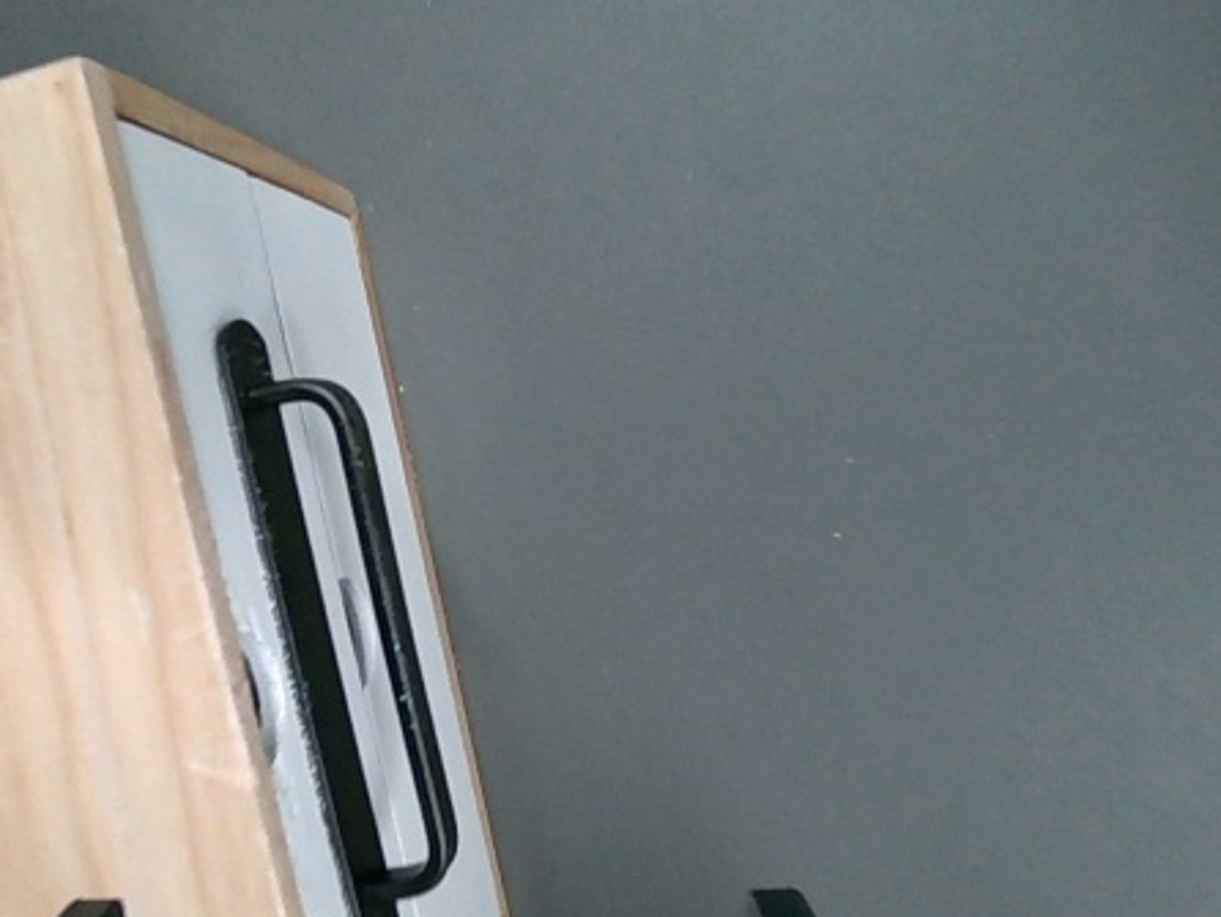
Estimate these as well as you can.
The black handle at <376, 885> is approximately 37 mm in width.
Judging from the image, the black handle at <376, 885> is about 166 mm long.
